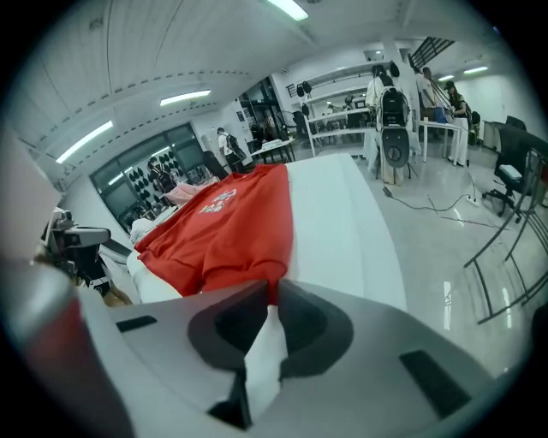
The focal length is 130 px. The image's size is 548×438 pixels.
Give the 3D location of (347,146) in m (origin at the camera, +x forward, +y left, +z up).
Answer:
(2.784, -1.891, 1.770)

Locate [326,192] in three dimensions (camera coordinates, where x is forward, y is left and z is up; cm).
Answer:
(24.6, -10.8, 4.9)

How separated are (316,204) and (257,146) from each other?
6.005 m

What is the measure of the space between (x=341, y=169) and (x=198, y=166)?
5004mm

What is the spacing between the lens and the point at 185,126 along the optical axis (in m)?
3.411

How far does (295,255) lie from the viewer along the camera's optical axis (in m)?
0.152

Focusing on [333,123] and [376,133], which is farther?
[333,123]

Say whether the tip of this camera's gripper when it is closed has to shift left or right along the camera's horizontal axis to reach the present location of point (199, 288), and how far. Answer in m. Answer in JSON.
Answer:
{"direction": "left", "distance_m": 0.101}

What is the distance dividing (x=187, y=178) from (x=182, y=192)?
8.472 feet

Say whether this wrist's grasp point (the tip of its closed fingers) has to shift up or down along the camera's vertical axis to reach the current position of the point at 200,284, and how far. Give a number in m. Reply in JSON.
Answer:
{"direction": "down", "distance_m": 0.049}

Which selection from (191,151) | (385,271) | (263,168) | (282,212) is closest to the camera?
(385,271)

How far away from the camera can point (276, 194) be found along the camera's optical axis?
0.277 m

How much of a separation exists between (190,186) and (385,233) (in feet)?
8.302

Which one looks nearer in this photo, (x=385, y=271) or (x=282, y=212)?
(x=385, y=271)

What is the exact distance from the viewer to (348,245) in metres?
0.135

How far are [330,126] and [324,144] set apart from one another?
564 mm

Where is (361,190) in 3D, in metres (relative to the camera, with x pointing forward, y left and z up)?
(0.210, -0.165, 0.048)

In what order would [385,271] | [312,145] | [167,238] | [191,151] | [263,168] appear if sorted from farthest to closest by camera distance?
[191,151] → [312,145] → [263,168] → [167,238] → [385,271]

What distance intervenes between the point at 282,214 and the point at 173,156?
16.150ft

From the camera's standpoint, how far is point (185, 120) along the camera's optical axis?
3194 mm

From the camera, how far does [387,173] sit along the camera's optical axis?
135.9cm

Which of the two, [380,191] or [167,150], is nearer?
[380,191]

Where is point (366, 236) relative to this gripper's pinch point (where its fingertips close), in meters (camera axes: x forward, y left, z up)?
(0.027, -0.120, 0.029)

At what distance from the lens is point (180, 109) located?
8.885ft

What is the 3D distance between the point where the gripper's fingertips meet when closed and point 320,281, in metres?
0.056

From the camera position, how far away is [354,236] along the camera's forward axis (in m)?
0.141

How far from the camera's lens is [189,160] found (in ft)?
12.473
